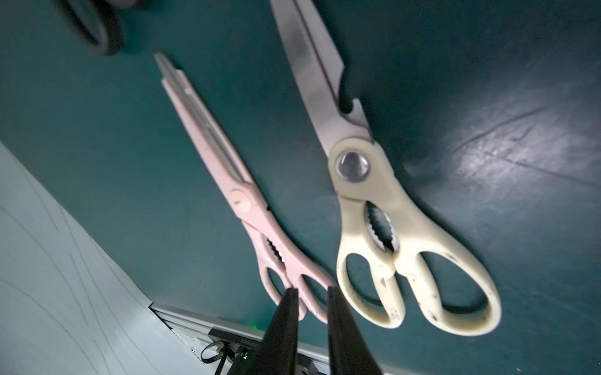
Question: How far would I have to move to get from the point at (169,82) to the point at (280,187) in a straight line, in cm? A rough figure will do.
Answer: 8 cm

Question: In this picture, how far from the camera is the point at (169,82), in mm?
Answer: 118 mm

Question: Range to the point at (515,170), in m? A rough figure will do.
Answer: 0.08 m

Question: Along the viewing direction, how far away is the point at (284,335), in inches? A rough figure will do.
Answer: 3 in

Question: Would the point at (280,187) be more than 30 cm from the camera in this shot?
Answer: No

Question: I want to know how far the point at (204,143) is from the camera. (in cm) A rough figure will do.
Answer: 13 cm

